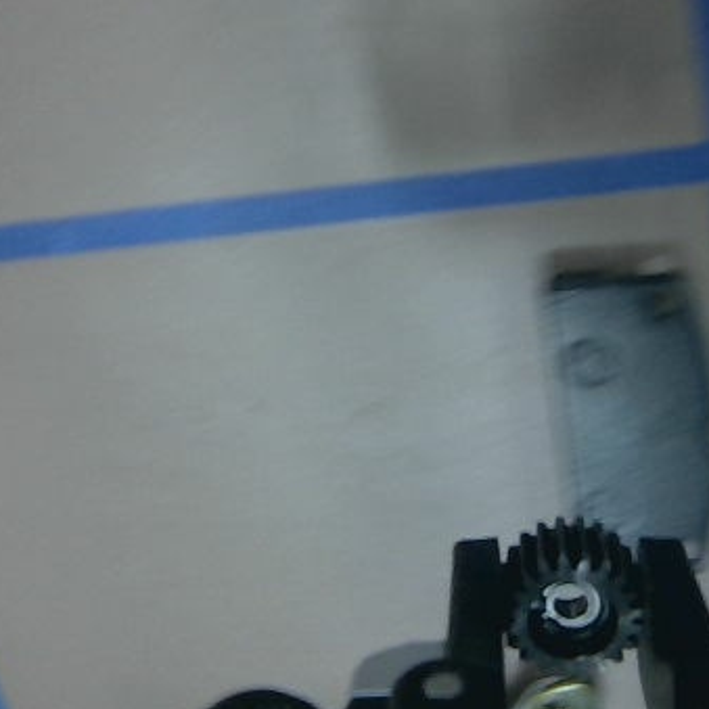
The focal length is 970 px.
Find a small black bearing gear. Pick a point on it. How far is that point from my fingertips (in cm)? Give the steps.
Where the fingertips would meet: at (568, 600), depth ≈ 16.0 cm
Small black bearing gear: at (574, 578), depth ≈ 15.1 cm
Ahead = object depth - fingertip depth = 15.1 - 16.0 = -0.9 cm
Right of the fingertips ≈ 0.0 cm
Down from the fingertips ≈ -0.7 cm
Straight-line distance = √(ahead² + right² + down²) = √((-0.9)² + 0.0² + (-0.7)²) = 1.1 cm
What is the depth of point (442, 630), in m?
0.285
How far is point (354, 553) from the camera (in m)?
0.276
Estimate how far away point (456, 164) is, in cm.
23.7
